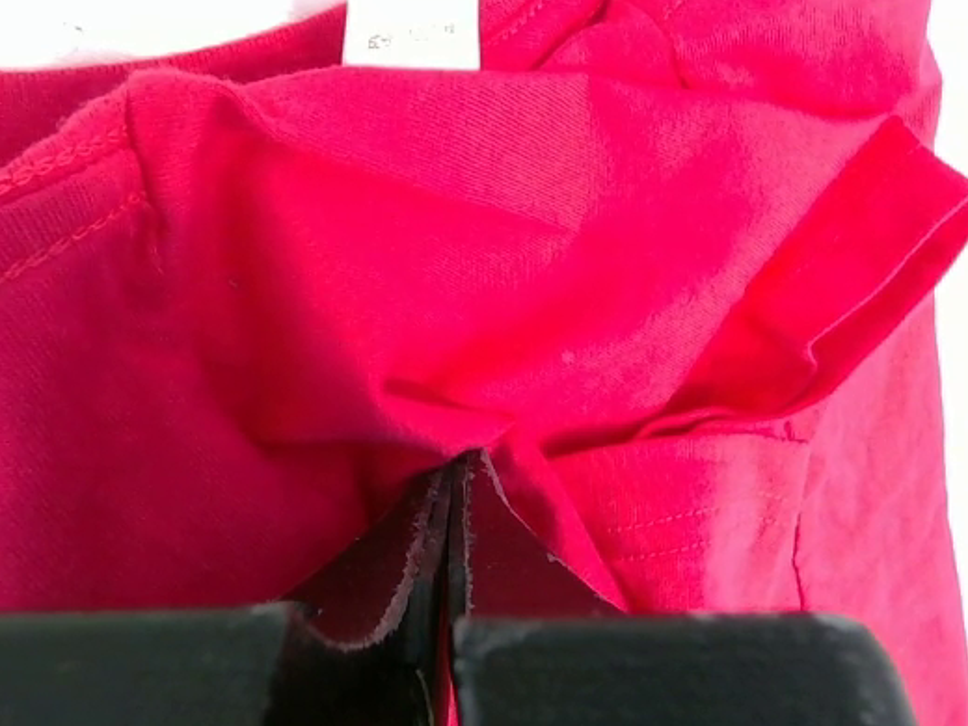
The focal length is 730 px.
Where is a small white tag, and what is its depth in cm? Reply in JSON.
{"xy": [406, 21], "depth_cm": 11.6}
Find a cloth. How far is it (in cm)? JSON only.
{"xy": [224, 289], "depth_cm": 11.2}
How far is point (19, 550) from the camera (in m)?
0.105
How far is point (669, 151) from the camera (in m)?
0.135
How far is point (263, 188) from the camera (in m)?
0.108
